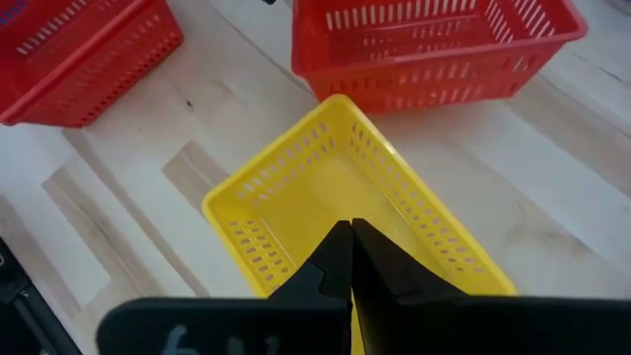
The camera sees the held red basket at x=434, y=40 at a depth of 25.4 cm.
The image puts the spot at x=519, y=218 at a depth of 22.4 cm.
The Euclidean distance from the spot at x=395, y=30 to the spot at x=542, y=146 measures 14.1 cm.
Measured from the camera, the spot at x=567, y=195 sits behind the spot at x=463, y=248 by 4.9 cm.
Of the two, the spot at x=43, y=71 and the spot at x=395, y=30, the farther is the spot at x=43, y=71.
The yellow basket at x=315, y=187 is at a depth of 24.7 cm.
